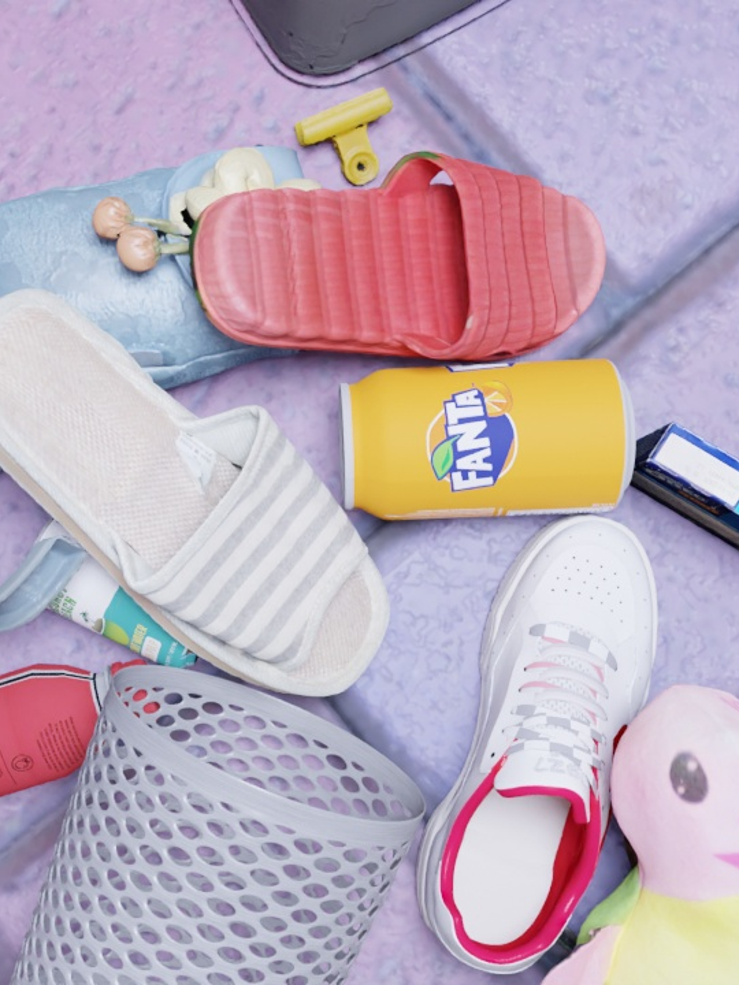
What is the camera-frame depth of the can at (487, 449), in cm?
65.0
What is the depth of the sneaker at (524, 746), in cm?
62.1
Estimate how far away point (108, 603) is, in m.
0.65
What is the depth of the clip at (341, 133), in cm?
70.1
